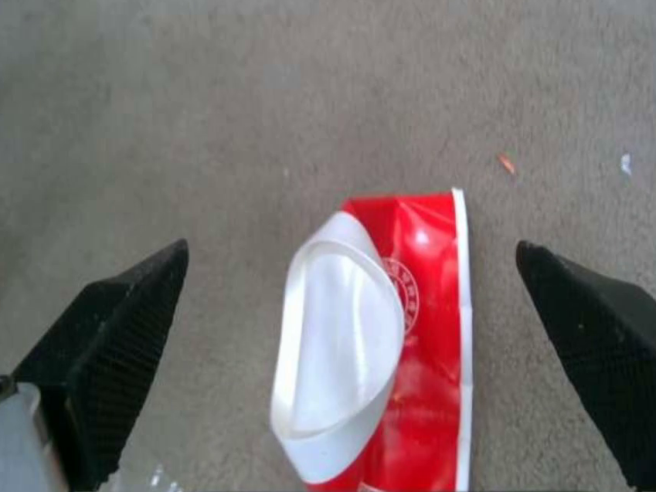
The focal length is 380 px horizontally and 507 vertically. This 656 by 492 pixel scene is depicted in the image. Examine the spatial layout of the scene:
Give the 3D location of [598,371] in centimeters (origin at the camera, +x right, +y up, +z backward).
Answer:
(6.2, -2.2, -8.7)

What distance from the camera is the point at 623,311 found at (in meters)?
0.08

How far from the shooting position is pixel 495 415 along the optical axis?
208 mm

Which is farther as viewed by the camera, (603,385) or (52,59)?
(52,59)

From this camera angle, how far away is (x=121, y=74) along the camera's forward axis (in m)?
0.31

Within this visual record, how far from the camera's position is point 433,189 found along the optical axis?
248 mm

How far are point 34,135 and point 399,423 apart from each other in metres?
0.33

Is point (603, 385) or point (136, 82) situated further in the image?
point (136, 82)

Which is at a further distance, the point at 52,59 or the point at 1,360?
the point at 52,59

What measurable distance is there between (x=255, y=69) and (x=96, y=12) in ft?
0.54

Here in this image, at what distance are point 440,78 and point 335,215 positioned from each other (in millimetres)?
115

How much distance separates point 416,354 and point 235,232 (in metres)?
0.13

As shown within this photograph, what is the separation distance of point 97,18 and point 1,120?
0.339 feet

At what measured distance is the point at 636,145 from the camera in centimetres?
24.0

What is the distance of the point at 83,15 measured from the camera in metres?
0.33

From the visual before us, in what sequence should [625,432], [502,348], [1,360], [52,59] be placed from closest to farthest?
1. [625,432]
2. [502,348]
3. [1,360]
4. [52,59]

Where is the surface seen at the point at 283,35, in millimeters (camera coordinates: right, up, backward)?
(-35, 125, -297)

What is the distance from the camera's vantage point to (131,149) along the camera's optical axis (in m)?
0.29

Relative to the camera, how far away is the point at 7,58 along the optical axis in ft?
1.08

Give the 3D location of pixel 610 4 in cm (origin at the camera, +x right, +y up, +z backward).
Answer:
(20.0, 12.9, -26.8)

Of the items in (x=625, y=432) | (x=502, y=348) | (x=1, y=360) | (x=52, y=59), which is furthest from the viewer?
(x=52, y=59)

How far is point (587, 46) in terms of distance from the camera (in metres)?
0.26

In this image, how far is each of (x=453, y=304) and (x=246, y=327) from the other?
0.13 meters
